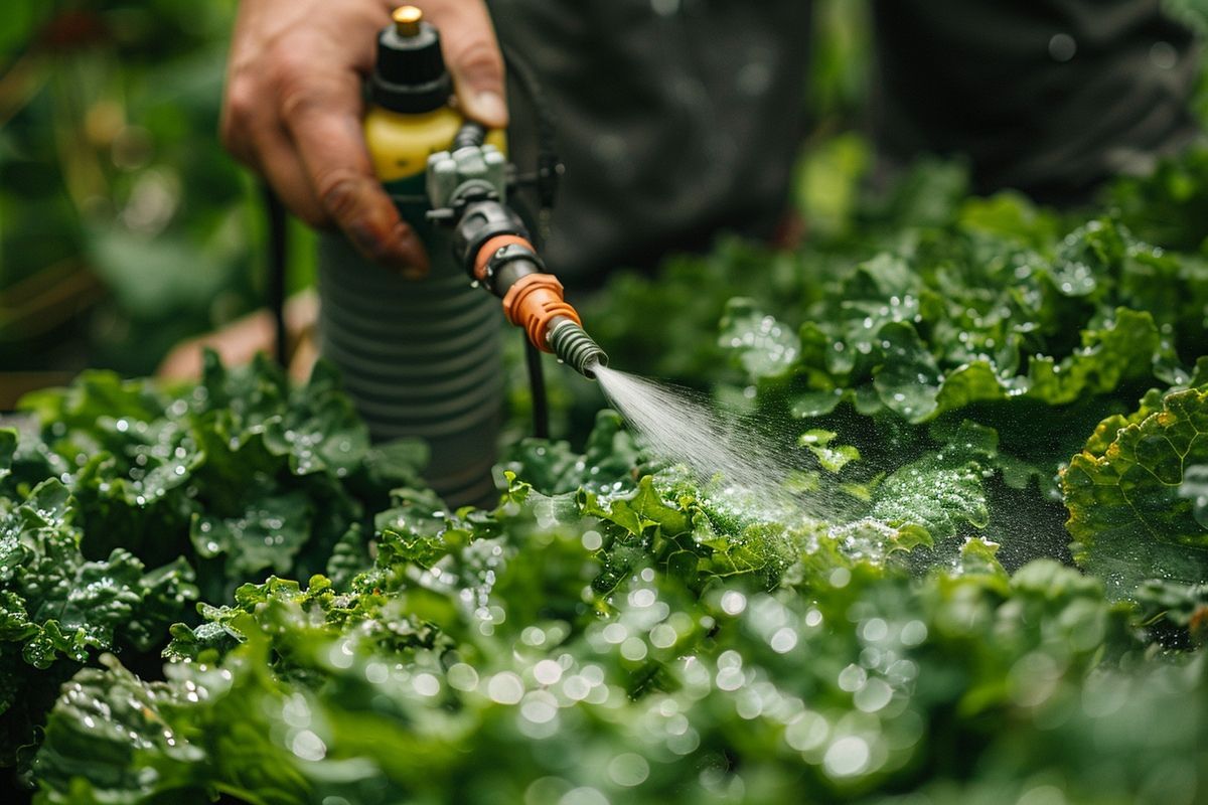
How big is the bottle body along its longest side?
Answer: 21.0 centimeters.
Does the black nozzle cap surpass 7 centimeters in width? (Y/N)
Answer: N.
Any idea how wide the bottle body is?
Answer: 9.5 centimeters.
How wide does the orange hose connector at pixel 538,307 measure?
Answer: 2.5 centimeters.
